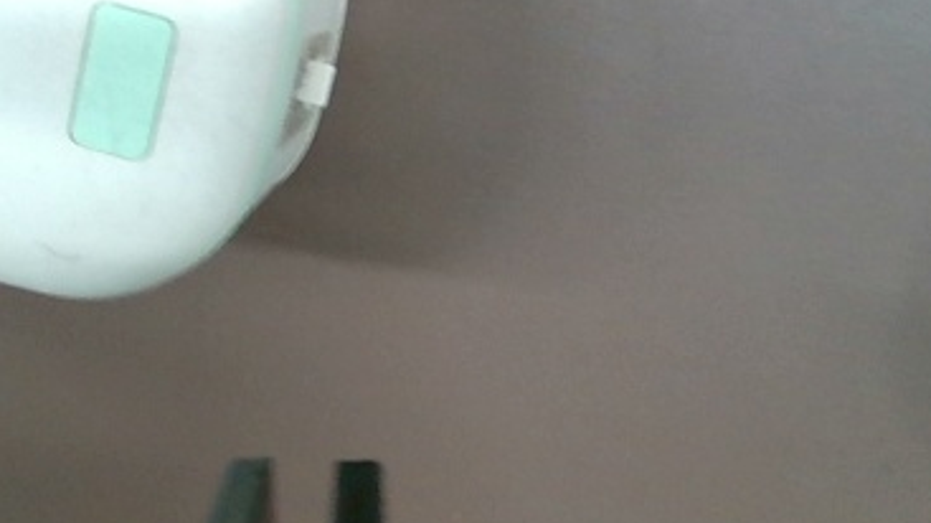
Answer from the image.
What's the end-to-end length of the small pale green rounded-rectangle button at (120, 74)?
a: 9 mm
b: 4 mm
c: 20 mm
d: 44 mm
d
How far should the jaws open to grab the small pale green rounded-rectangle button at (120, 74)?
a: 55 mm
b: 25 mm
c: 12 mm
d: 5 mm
b
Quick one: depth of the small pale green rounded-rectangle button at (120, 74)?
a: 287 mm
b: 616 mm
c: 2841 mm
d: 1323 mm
a
